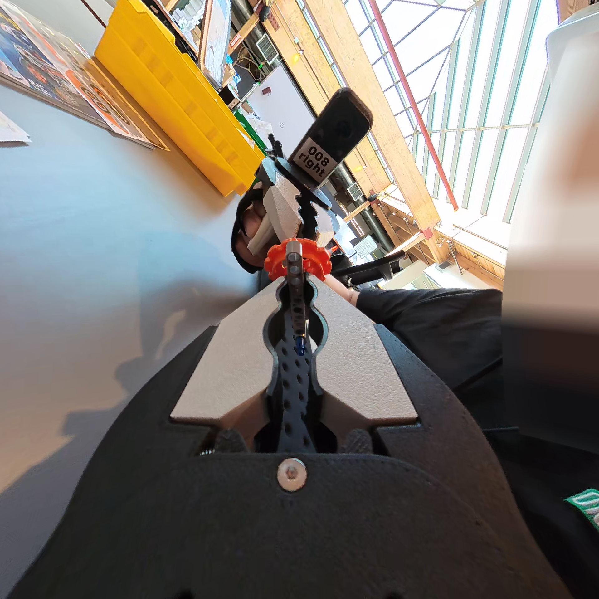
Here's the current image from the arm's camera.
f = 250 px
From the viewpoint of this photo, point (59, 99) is 23.6 cm away.
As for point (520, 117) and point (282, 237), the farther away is point (520, 117).
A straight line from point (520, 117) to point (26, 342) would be 664.7 cm long.
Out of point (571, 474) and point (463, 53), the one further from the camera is point (463, 53).
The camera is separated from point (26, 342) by 11.2 cm.
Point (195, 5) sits 409.9 cm from the camera.
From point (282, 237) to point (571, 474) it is 30.5 cm.
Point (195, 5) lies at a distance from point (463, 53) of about 502.0 cm.
